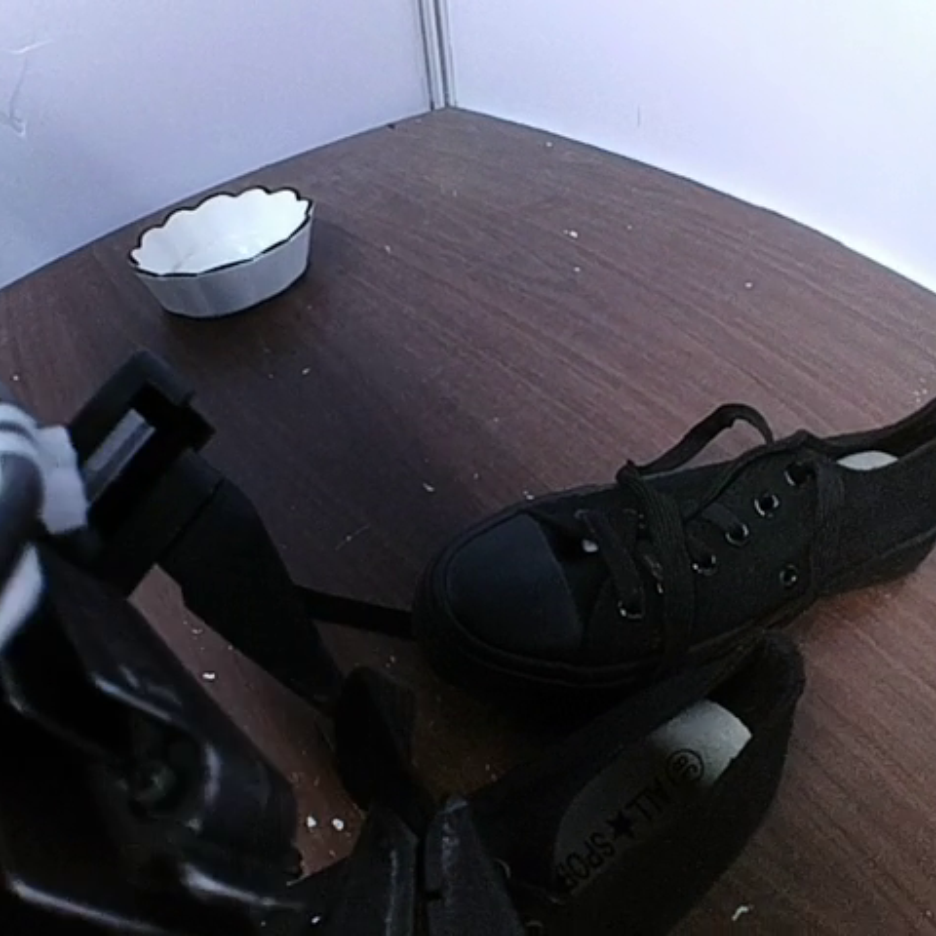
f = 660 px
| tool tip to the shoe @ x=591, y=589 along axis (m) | 0.113 |
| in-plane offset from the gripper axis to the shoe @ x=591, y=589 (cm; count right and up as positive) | (+5.8, -3.5) |
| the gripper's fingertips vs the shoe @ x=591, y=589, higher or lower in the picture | lower |
